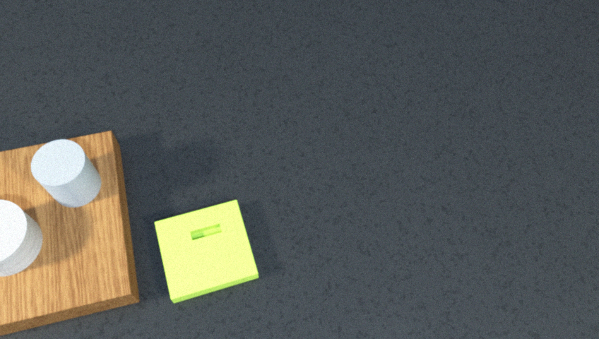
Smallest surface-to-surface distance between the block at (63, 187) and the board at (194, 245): 2.3 cm
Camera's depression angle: 63°
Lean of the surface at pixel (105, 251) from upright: 90°
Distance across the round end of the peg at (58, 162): 4.0 cm
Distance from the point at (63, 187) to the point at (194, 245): 11.0 cm
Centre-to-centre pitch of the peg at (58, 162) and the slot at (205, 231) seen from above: 11.3 cm
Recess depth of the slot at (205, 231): 0.7 cm
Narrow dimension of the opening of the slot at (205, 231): 0.8 cm
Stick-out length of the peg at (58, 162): 4.3 cm
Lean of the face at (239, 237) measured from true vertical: 90°
